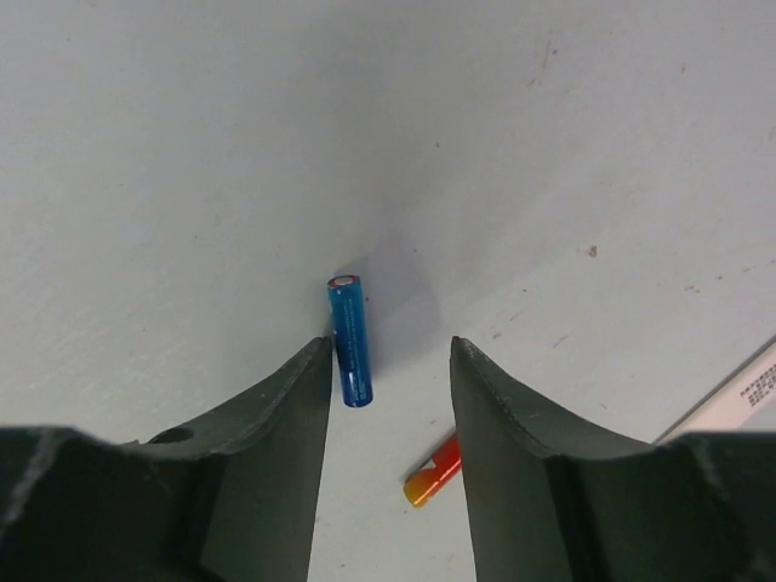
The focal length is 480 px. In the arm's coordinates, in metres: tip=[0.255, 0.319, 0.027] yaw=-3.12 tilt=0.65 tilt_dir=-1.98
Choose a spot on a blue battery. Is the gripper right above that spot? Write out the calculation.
Blue battery: pixel (346, 296)
Spot straight below the gripper: (380, 336)
Offset right in the image ≈ -0.013 m
Offset up in the image ≈ 0.017 m
Image right, in the arm's axes = (cos(yaw), sin(yaw)) = (cos(-3.12), sin(-3.12)) = (-1.000, -0.022)
Image up, in the arm's axes = (-sin(yaw), cos(yaw)) = (0.022, -1.000)
Move = offset right * image right + offset up * image up = -0.013 * (-1.000, -0.022) + 0.017 * (0.022, -1.000) = (0.013, -0.017) m
New position = tip + move = (0.255, 0.319) + (0.013, -0.017) = (0.268, 0.302) m
Length of the move = sqrt(0.013^2 + (-0.017)^2) = 0.021 m
Lined up (within 0.02 m)? 0.021 >= 0.02, so no
